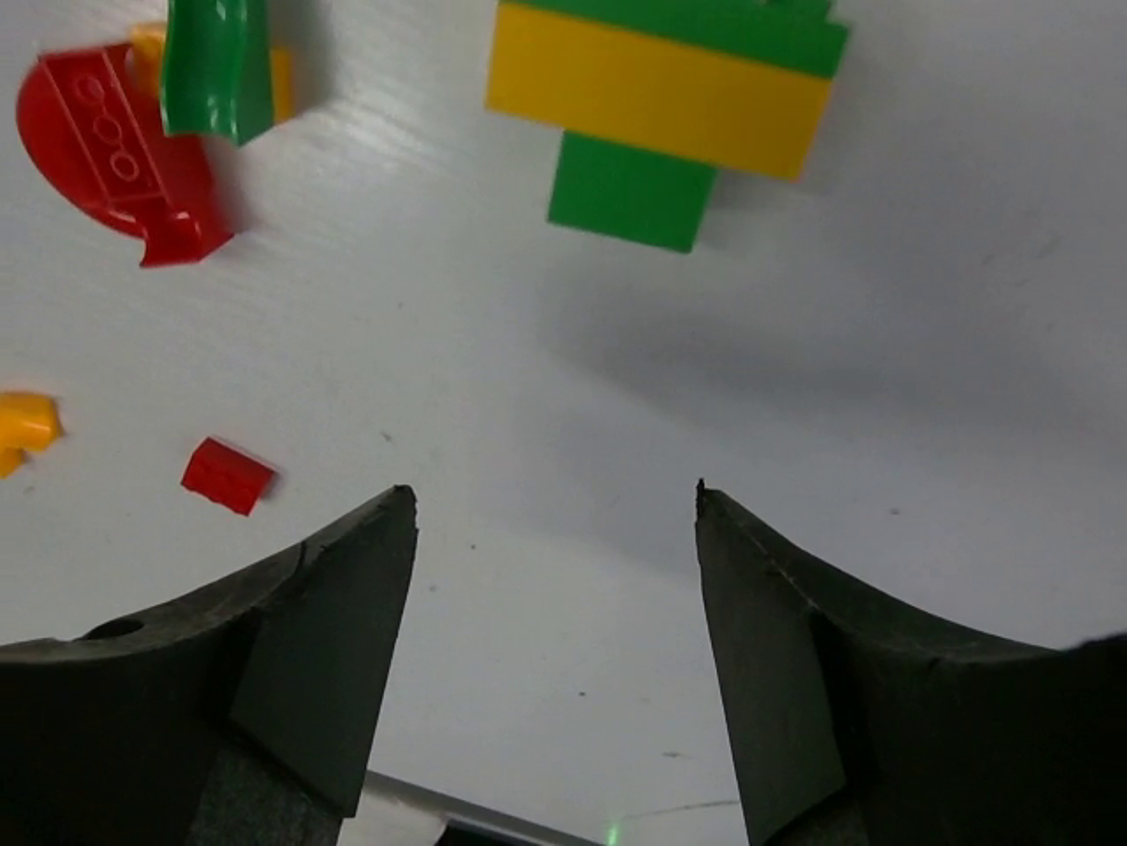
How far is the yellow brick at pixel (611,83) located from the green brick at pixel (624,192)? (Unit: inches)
0.8 in
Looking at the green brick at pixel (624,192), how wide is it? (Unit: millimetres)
18 mm
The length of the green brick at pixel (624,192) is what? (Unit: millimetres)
31 mm
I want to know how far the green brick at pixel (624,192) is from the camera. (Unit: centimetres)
14.2 cm
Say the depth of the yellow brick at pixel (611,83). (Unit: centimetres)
13.0 cm
